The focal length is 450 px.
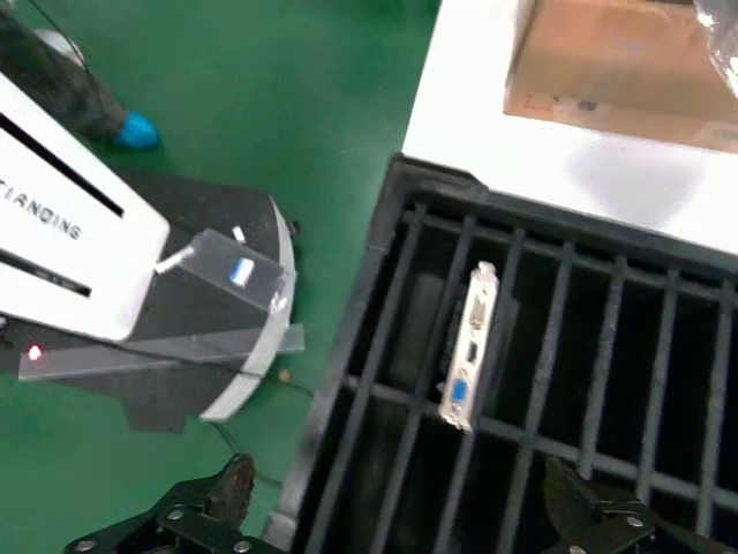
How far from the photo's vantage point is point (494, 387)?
1.421 feet

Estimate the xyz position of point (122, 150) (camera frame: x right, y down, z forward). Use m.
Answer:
(-0.760, -0.395, 1.371)

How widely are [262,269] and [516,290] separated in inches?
25.00

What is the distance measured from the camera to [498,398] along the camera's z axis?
42.8 cm

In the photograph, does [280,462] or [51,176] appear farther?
[280,462]

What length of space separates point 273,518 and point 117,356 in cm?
77.9

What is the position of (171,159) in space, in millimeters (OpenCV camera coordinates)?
(-602, -361, 1352)

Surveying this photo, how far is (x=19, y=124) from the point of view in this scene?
1.954 feet

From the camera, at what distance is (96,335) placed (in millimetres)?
861

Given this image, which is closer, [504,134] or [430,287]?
[430,287]

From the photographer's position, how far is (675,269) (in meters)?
0.336

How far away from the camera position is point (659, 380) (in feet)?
1.041

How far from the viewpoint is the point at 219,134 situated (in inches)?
53.82

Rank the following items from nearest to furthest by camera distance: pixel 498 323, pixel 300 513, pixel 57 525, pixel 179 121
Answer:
pixel 300 513
pixel 498 323
pixel 57 525
pixel 179 121

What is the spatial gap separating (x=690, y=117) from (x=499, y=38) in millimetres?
239

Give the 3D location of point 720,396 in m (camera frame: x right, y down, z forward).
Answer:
(0.245, 0.082, 0.313)

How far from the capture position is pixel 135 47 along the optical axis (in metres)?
1.490

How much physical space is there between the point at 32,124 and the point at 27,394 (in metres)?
0.871

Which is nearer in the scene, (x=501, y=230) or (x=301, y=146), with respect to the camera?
(x=501, y=230)

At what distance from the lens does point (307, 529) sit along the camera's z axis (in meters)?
0.305

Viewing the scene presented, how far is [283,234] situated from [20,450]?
87.8 centimetres

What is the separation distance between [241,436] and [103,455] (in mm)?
352

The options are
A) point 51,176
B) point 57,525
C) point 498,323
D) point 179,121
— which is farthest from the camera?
point 179,121
